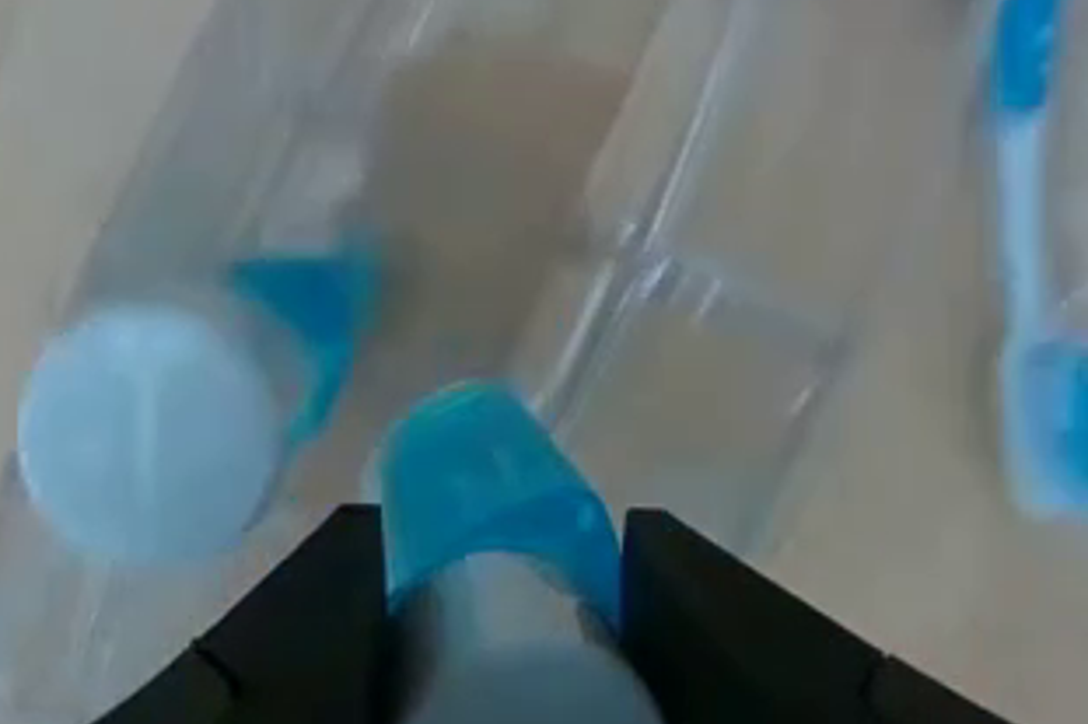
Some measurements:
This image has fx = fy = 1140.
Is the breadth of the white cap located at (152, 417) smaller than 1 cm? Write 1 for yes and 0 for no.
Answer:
0
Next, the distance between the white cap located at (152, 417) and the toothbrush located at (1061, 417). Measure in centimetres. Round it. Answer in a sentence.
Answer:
The distance of the white cap located at (152, 417) from the toothbrush located at (1061, 417) is about 15 cm.
